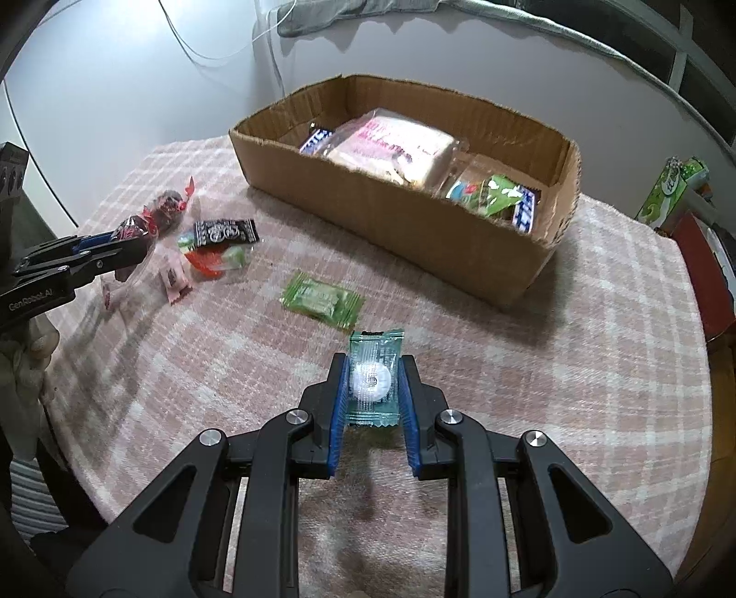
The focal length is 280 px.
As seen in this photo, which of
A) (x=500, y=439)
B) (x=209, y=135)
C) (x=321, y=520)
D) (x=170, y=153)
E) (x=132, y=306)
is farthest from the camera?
(x=209, y=135)

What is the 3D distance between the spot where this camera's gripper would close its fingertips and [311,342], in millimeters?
44

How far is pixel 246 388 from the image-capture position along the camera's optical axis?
0.140 metres

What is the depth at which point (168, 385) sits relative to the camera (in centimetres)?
13.8

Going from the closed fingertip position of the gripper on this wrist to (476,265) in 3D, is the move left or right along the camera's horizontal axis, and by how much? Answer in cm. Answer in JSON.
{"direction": "right", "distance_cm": 5.6}

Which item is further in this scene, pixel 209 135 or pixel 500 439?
pixel 209 135

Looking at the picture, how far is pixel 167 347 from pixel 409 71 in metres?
0.681

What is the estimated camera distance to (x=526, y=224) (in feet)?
0.533

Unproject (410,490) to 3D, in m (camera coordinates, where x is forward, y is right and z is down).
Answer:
(0.108, 0.019, 0.094)

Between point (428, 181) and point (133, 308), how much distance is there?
0.817 ft

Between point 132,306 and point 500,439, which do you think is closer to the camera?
point 500,439

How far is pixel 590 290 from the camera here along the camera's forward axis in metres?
0.163

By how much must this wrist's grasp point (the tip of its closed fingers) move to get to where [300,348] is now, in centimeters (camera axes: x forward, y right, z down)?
(2.5, -4.0, -0.4)

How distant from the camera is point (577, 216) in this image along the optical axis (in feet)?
0.672

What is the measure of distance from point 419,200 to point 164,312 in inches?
7.42

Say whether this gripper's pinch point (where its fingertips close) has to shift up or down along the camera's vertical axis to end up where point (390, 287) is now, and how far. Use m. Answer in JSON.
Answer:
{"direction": "up", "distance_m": 0.039}

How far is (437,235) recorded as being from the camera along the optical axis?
14.3 centimetres

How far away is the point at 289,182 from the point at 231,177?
11.7cm

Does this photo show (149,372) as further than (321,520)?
Yes

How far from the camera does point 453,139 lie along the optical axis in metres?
0.214

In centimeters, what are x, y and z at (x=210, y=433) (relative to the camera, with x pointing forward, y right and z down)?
(6.3, -4.4, 4.0)

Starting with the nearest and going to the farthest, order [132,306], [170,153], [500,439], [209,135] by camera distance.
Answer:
[500,439], [132,306], [170,153], [209,135]

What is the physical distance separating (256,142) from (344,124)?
0.162 meters

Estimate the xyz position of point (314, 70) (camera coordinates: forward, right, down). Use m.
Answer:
(0.555, -0.139, -0.564)

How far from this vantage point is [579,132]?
1.479 ft

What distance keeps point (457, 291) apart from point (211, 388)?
0.159m

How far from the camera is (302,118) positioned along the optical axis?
0.251m
